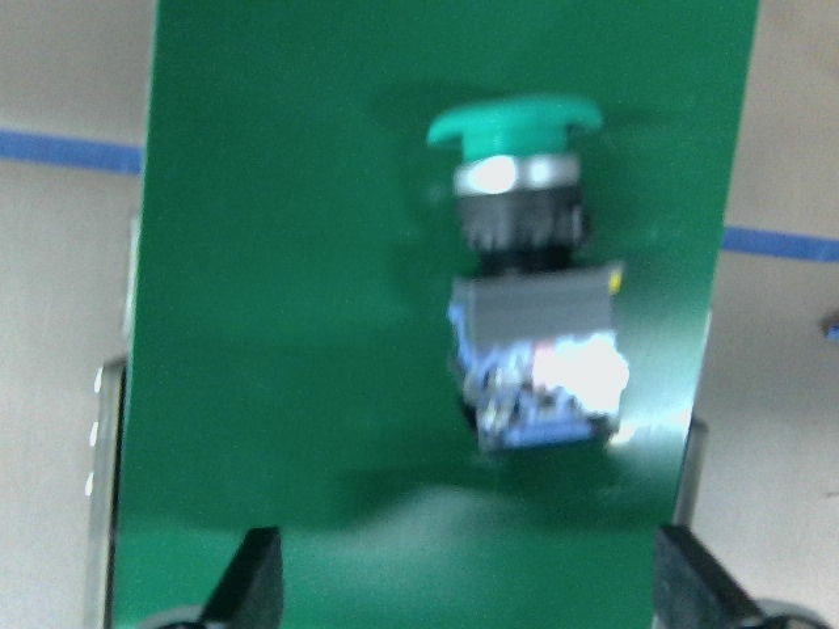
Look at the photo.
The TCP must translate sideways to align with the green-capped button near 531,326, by 1.2 centimeters right.
